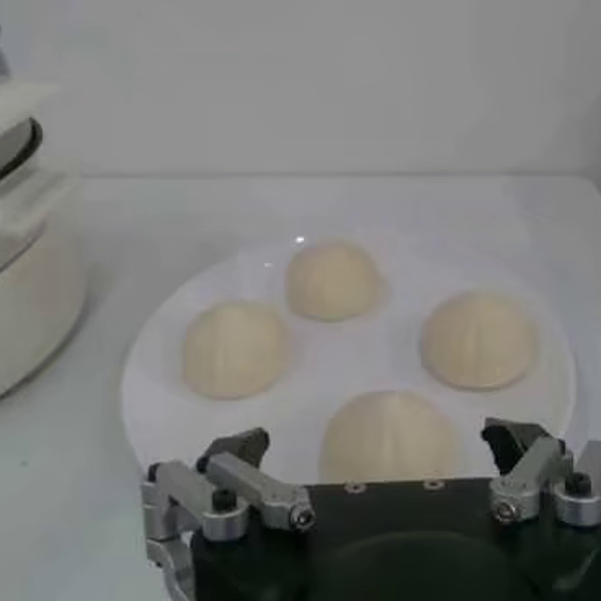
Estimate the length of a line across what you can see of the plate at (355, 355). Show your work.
Physical span ≈ 32.1 cm
Opposite edges: (126, 364), (569, 347)
Span in pixels = sqrt((569 - 126)^2 + (364 - 347)^2) = 443 px
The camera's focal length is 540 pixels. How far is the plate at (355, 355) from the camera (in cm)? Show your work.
Depth = focal length * physical span / span in pixels = 540 * 32.1 / 443 = 39.1 cm
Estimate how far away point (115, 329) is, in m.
0.460
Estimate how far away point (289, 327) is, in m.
0.444
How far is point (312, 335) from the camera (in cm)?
43.5
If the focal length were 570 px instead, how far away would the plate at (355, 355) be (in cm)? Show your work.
Depth = focal length * physical span / span in pixels = 570 * 32.1 / 443 = 41.3 cm
